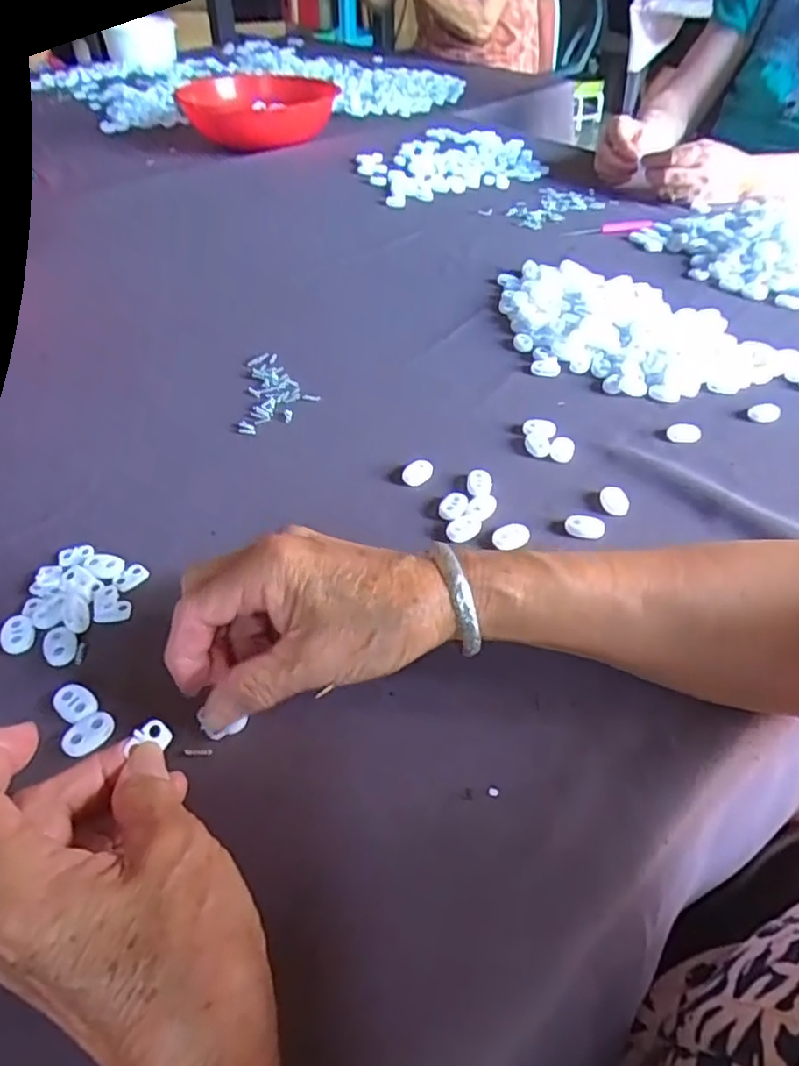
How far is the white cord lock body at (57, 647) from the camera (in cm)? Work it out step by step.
Opposite edges: (60, 626), (60, 667)
Real size ≈ 2.1 cm
Apparent size = 667 − 626 = 41 px
Focal length ≈ 650 px
Depth = focal length × real size / apparent size = 650 × 2.1 / 41 = 33.3 cm
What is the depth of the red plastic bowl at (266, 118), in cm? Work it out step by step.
Opposite edges: (175, 100), (335, 100)
Real size ≈ 22.9 cm
Apparent size = 335 − 175 = 160 px
Depth = focal length × real size / apparent size = 650 × 22.9 / 160 = 93.0 cm
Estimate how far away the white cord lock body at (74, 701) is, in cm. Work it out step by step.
Opposite edges: (55, 712), (91, 692)
Real size ≈ 1.9 cm
Apparent size = √((91 − 55)² + (712 − 692)²) = 41 px
Depth = focal length × real size / apparent size = 650 × 1.9 / 41 = 30.1 cm
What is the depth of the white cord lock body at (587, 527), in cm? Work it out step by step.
Opposite edges: (564, 524), (605, 530)
Real size ≈ 2.5 cm
Apparent size = √((605 − 564)² + (530 − 524)²) = 41 px
Depth = focal length × real size / apparent size = 650 × 2.5 / 41 = 39.6 cm
